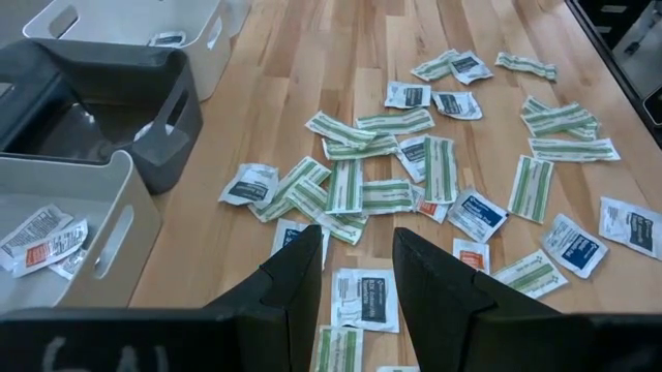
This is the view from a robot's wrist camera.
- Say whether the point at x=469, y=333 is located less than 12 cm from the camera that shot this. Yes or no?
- Yes
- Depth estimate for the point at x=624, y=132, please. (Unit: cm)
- About 39.7 cm
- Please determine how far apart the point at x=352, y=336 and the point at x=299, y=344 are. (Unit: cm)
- About 21.5 cm
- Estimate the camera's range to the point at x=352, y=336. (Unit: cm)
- About 26.2 cm
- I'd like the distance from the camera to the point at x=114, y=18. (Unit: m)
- About 0.459 m
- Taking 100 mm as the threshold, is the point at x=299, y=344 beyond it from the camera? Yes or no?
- No
